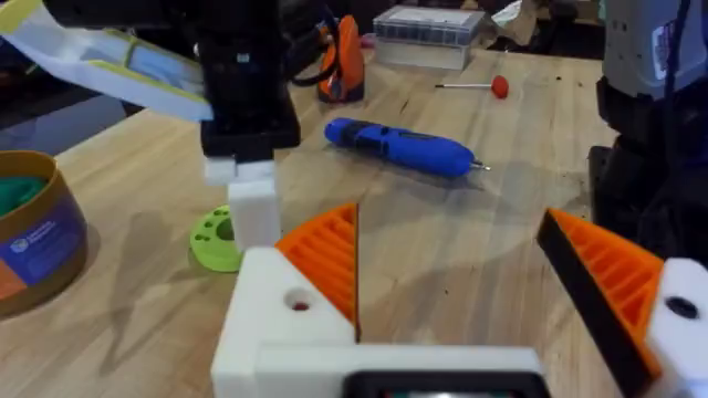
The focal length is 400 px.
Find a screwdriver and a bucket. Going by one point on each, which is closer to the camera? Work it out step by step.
Screwdriver: pixel (431, 154), depth: about 48.4 cm
Bucket: pixel (42, 227), depth: about 33.6 cm
Depths: 33.6 < 48.4
Answer: bucket
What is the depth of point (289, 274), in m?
0.14
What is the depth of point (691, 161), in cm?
34.4
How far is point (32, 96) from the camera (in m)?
1.35
